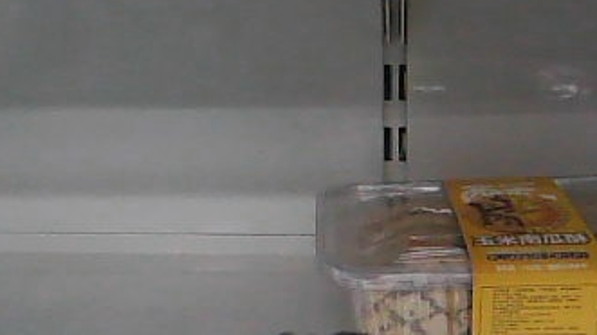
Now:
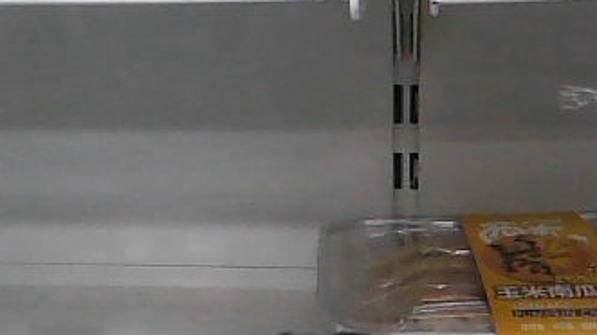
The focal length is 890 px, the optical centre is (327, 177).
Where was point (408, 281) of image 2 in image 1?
[396, 235]
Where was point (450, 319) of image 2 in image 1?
[432, 263]
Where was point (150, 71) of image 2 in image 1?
[160, 52]
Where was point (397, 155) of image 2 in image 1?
[387, 130]
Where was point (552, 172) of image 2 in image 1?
[528, 143]
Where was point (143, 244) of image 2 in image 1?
[153, 213]
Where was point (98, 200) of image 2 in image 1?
[111, 173]
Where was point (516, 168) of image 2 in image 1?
[496, 140]
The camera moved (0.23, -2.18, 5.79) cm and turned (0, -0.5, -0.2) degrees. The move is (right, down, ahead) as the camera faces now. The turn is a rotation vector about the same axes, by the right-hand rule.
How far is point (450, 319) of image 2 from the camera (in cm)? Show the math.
Same point in image 1: (432, 263)
Lens distortion: small
With the camera's turn undone = (432, 263) rotated by (0, 0.5, 0.2) degrees = (440, 263)
Disparity in y = 263 - 319 = -56 px
Pixels from centre = 263 - 177 = 86 px
Depth = (focal length · move down - pixels from centre · move ahead) / disparity = (890 · (-2.18) - 86 · 5.79) / (-56) = (-1940.2 - 497.94) / (-56) = -2438.14 / (-56) = 43.5 cm
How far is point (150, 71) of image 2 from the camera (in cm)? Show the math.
Same point in image 1: (160, 52)
Lens distortion: small
With the camera's turn undone = (160, 52) rotated by (0, 0.5, 0.2) degrees = (168, 52)
Disparity in y = 52 - 71 = -19 px
Pixels from centre = 52 - 177 = -125 px
Depth = (focal length · move down - pixels from centre · move ahead) / disparity = (890 · (-2.18) - (-125) · 5.79) / (-19) = (-1940.2 - (-723.75)) / (-19) = -1216.45 / (-19) = 64.0 cm
